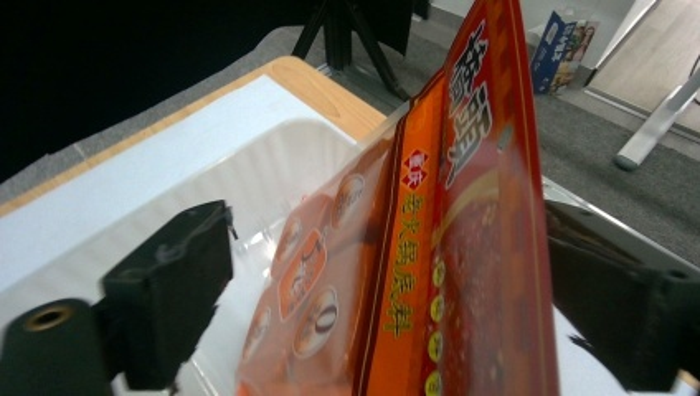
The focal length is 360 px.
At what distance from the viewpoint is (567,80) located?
132.6cm

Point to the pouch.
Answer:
[461,248]

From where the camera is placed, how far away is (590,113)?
1.296 m

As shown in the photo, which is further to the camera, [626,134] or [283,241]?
[626,134]

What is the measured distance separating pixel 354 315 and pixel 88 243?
0.170 m

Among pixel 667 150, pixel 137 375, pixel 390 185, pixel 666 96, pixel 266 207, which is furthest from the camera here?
pixel 666 96

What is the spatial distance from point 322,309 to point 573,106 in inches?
58.32

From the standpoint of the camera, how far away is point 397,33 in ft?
4.112

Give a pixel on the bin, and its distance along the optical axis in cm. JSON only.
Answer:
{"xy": [273, 165], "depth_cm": 27.9}

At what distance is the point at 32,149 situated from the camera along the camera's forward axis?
3.379 ft

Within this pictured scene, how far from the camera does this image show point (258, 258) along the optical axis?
0.297 metres

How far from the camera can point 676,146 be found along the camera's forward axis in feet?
3.944

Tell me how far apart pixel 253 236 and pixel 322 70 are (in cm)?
129.6

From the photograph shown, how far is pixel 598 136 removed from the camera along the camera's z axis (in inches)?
48.54

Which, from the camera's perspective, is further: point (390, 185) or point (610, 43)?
point (610, 43)

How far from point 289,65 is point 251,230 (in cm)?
27.3

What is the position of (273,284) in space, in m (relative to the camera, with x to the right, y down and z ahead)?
(-0.052, 0.059, 0.245)

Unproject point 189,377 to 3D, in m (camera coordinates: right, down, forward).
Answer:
(-0.111, 0.124, 0.248)

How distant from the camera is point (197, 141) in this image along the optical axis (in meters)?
0.386
